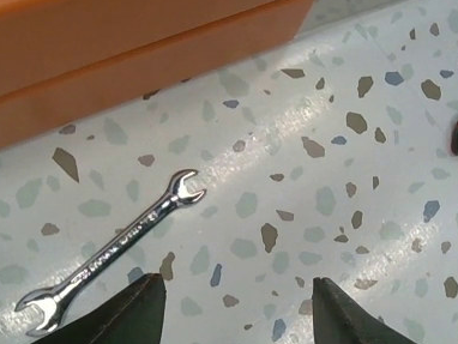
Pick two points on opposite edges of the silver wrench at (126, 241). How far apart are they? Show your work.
True size ~ 12.3 cm
Edges: (42, 310), (190, 190)
Size in pixels = sqrt((190 - 42)**2 + (310 - 190)**2) = 191 px
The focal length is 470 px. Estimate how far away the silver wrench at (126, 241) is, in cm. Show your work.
Distance from the camera = focal length * true size / size in pixels = 470 * 12.3 / 191 = 30.3 cm
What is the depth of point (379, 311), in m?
0.343
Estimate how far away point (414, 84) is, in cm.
37.0
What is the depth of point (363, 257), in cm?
34.5
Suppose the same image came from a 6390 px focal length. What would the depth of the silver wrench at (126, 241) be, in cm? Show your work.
Distance from the camera = focal length * true size / size in pixels = 6390 * 12.3 / 191 = 411.5 cm
